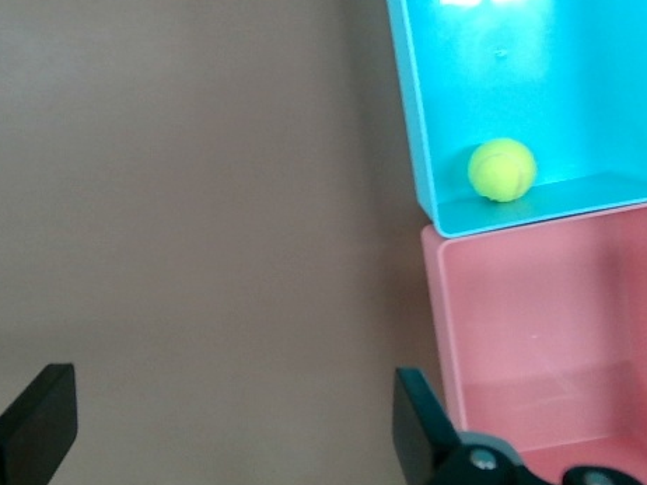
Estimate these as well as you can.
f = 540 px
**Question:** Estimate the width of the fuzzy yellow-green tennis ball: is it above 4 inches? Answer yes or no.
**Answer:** No.

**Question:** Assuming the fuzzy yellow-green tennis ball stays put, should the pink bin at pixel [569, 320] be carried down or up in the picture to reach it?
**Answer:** Up.

